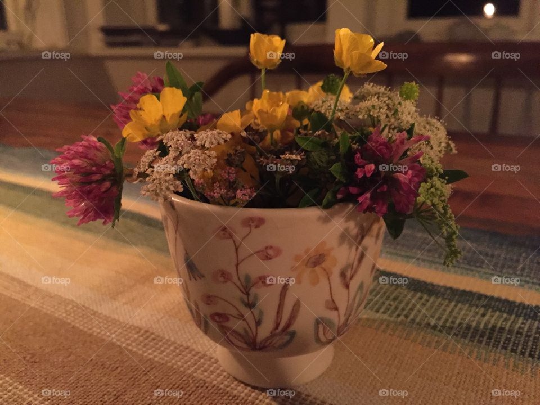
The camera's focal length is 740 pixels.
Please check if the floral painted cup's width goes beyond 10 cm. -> Nope
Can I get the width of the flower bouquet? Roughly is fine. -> 14 cm
